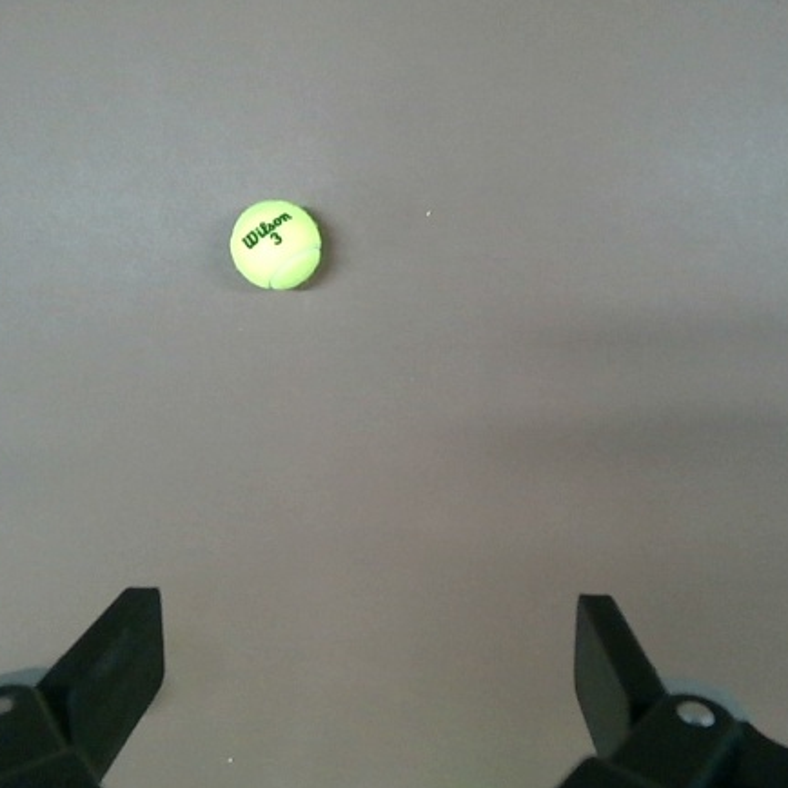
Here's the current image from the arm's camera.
Aiming the tool tip at the ball without moving forward requires 0.091 m left and 0.121 m up.
The ball is at a depth of 0.517 m.
